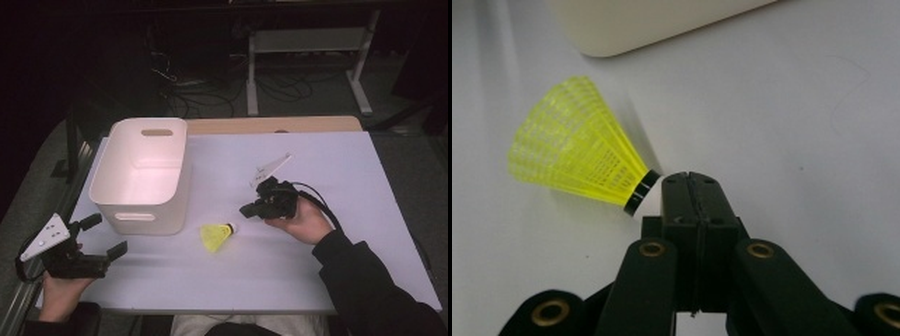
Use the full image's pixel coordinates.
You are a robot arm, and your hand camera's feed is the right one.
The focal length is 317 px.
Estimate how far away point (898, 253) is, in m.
0.15
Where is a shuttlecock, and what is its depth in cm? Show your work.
Position in the image: (573, 148)
Opposite edges: (524, 119), (640, 155)
Size in pixels = √((640 - 524)² + (155 - 119)²) = 121 px
Real size ≈ 5.9 cm
Distance from the camera = focal length × real size / size in pixels = 317 × 5.9 / 121 = 15.5 cm
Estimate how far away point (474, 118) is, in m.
0.22
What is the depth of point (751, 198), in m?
0.17
